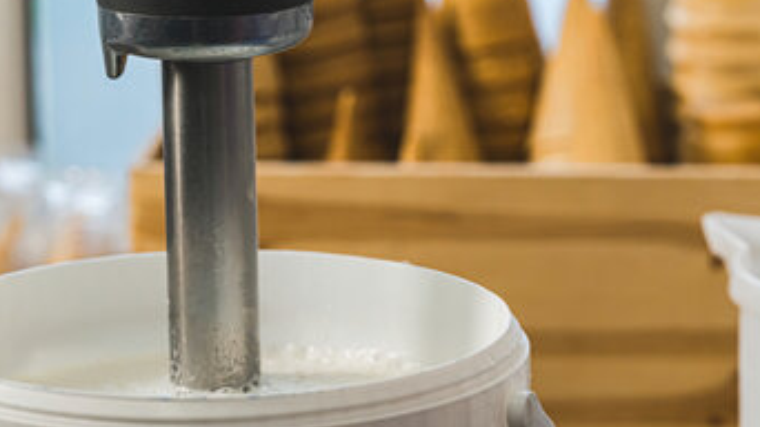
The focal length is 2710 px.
<question>The metal blender shaft at (212, 225) closer than 60 centimetres to the lens? (Y/N)</question>
<answer>N</answer>
<question>Pixel (74, 316) closer than 210 centimetres to the lens? (Y/N)</question>
<answer>Y</answer>
<question>The bucket rim at (216, 416) closer than 40 centimetres to the lens? (Y/N)</question>
<answer>N</answer>
<question>Pixel (276, 339) closer than 71 centimetres to the lens? (Y/N)</question>
<answer>N</answer>
<question>Pixel (90, 281) closer than 50 centimetres to the lens? (Y/N)</question>
<answer>N</answer>
<question>Pixel (214, 76) closer than 52 centimetres to the lens? (Y/N)</question>
<answer>N</answer>
